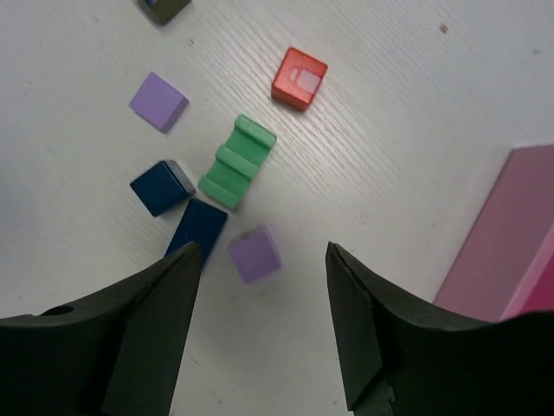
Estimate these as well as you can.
**Question:** To drag a selection box from the center of the blue block seen at <164, 185> to the center of the purple block seen at <158, 103> in top-origin pixel coordinates, would the y displacement be negative or positive?
a. negative b. positive
**Answer:** a

**Question:** After applying np.flipud to the image, which would appear lower, the purple block seen at <158, 103> or the blue block seen at <164, 185>?
a. the blue block b. the purple block
**Answer:** b

